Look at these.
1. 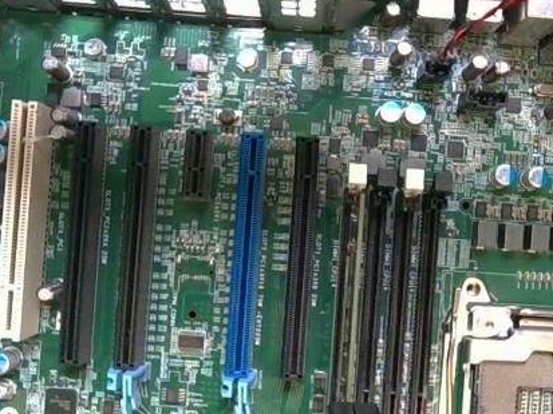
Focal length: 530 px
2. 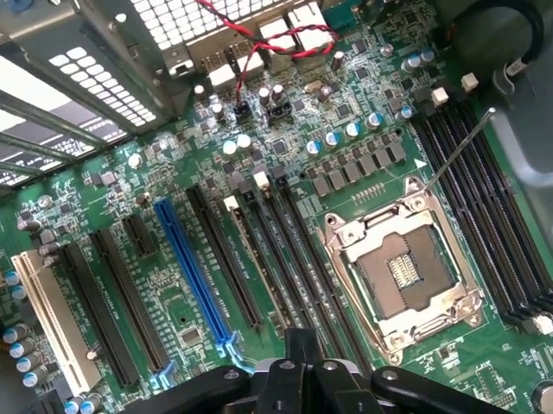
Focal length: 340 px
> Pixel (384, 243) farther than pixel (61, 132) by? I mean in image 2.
4.7 centimetres.
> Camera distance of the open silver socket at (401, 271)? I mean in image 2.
21.1 centimetres.
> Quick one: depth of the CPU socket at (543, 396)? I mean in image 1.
19.5 centimetres.
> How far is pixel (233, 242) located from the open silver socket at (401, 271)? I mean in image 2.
10.6 centimetres.
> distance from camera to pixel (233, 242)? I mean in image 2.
20.8 centimetres.
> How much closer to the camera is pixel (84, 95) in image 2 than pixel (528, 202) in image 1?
6.2 centimetres.
